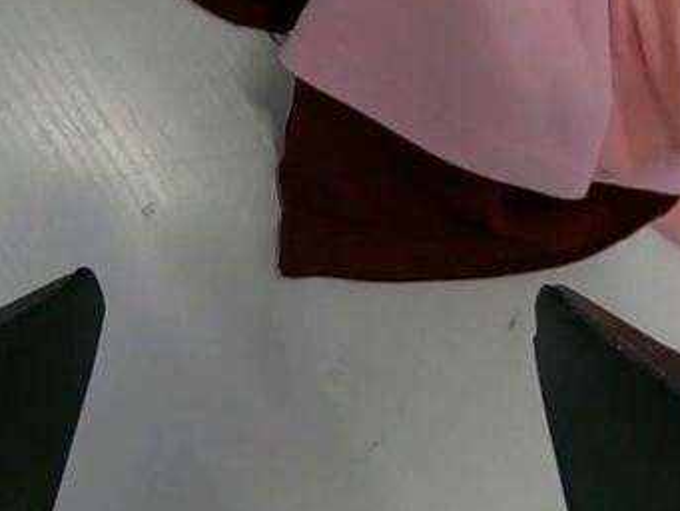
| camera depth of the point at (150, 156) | 314 mm |
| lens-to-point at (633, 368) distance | 101 mm |
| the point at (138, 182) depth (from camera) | 313 mm |
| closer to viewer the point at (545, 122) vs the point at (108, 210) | the point at (545, 122) |
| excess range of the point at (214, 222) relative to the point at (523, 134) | 65 mm |
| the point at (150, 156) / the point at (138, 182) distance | 12 mm |
